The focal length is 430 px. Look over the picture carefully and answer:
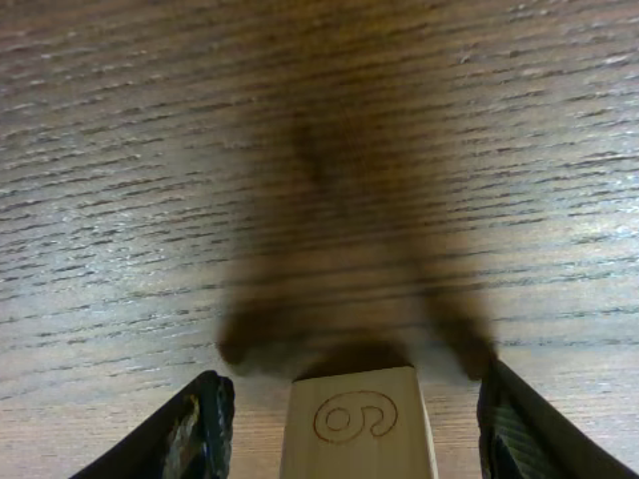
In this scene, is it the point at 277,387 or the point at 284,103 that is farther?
the point at 277,387

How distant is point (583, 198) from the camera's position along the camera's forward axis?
6.7 centimetres

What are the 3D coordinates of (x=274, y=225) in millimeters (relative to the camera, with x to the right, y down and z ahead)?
(-8, -2, 75)

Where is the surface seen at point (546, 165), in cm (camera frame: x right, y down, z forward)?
(3.5, -1.1, 6.5)

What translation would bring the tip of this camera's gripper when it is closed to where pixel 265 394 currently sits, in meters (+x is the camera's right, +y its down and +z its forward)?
(-0.017, 0.004, 0.012)

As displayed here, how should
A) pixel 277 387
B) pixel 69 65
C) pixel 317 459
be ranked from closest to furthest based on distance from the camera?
pixel 69 65, pixel 317 459, pixel 277 387

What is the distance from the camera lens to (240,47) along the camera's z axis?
0.06m

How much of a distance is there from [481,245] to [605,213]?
20mm

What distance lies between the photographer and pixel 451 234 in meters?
0.07

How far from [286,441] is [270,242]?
4.2cm

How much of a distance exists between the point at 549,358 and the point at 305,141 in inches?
2.82

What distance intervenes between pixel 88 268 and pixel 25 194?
0.056 ft

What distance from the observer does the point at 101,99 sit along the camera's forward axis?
6.4cm

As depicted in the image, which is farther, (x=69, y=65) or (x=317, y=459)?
(x=317, y=459)

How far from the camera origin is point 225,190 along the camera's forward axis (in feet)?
0.23

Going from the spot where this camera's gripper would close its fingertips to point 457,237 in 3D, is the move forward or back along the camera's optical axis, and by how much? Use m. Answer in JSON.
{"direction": "back", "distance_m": 0.021}

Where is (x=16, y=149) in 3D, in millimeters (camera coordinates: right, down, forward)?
(-47, -14, 70)

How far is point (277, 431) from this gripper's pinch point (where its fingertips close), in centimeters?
3.3

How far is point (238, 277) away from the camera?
8.3cm

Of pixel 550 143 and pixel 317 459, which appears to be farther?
pixel 317 459

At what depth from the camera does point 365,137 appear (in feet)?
0.21

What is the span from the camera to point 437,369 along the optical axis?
0.10 meters

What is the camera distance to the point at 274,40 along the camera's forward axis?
5.7 centimetres

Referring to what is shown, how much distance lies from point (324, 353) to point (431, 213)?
42mm

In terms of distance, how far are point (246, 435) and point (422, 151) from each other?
0.10 metres

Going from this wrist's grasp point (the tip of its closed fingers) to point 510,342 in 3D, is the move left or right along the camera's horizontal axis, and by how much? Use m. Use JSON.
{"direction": "right", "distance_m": 0.037}

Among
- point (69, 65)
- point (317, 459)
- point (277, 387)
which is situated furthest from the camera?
point (277, 387)
